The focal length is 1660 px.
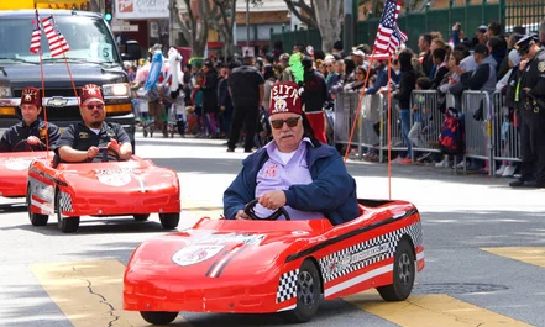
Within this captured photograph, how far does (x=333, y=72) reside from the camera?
3155 centimetres

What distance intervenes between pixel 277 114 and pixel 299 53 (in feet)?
61.4

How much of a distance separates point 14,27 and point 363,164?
20.9 feet

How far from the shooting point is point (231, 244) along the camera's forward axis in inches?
398

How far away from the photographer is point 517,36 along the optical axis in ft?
76.9

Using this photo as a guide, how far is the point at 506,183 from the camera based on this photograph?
2294 centimetres

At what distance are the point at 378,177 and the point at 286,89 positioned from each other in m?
13.4

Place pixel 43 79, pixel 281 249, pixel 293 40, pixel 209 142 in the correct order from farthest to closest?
pixel 293 40 > pixel 209 142 > pixel 43 79 > pixel 281 249

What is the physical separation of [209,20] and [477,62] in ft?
123

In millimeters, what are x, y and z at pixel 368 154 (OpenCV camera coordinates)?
(1717, -154, 29534)

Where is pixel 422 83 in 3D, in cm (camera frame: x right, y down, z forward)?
(243, -131, 2697)

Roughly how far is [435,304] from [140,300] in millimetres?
2095

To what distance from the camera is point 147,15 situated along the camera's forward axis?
77164 millimetres

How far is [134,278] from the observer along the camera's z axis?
996cm

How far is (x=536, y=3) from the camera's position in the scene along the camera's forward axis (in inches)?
1372

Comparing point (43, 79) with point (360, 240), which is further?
point (43, 79)

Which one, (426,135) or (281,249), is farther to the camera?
(426,135)

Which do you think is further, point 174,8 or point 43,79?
point 174,8

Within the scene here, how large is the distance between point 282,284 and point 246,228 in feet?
2.65

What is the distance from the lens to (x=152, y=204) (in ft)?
52.2

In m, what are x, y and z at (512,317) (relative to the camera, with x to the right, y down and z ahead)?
(1.46, 0.94, 10.08)

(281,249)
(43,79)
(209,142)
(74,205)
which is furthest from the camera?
(209,142)

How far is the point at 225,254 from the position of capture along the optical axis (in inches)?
391
